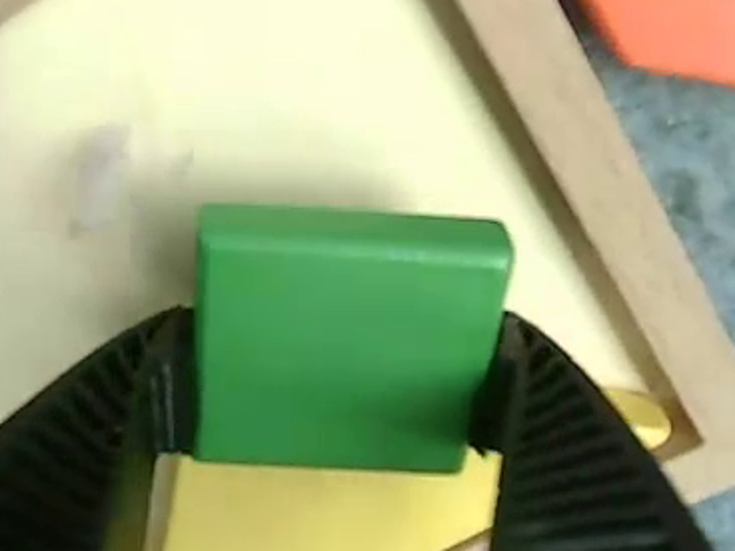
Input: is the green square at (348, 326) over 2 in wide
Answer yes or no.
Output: no
